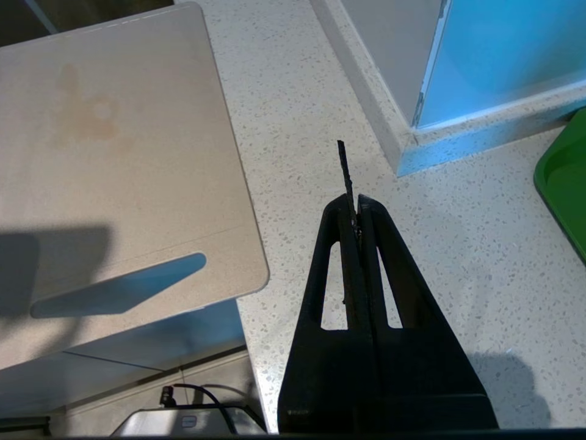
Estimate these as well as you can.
the point at 216,131 distance to camera - 41 centimetres
distance from camera to the point at 230,168 - 39 centimetres
z offset the point at 67,373 from the point at 211,197 - 36 centimetres
